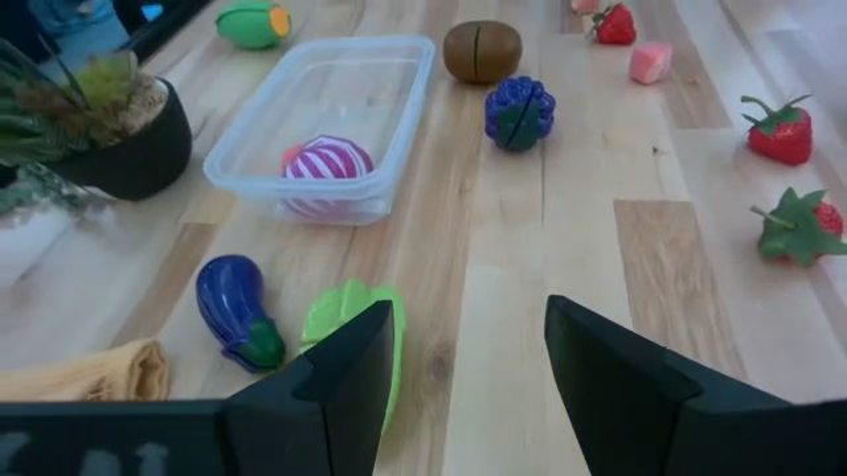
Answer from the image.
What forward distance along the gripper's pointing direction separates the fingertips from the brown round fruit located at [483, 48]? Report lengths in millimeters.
About 281mm, forward only.

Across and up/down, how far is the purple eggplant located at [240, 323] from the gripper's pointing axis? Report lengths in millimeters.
The sideways and vertical offset from the gripper's axis to the purple eggplant located at [240, 323] is 106mm left and 58mm down.

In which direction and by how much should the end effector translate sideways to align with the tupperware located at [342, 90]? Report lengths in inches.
It comes to 3.6in left.

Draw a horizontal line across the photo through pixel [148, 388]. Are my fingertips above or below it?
In the photo, the fingertips are above pixel [148, 388].

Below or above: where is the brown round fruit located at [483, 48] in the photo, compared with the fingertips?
In the photo, the brown round fruit located at [483, 48] is above the fingertips.

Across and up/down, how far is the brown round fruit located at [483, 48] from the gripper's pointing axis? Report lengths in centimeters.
It's 3.4cm right and 8.6cm up in the gripper's frame.

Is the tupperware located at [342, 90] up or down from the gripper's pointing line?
For pointing at the tupperware located at [342, 90], the required vertical shift in the gripper's frame is up.

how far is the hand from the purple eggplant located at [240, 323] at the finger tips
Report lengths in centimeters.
approx 15.3cm

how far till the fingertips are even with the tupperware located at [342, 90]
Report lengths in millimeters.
About 328mm.

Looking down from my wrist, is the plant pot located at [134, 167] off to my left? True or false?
True

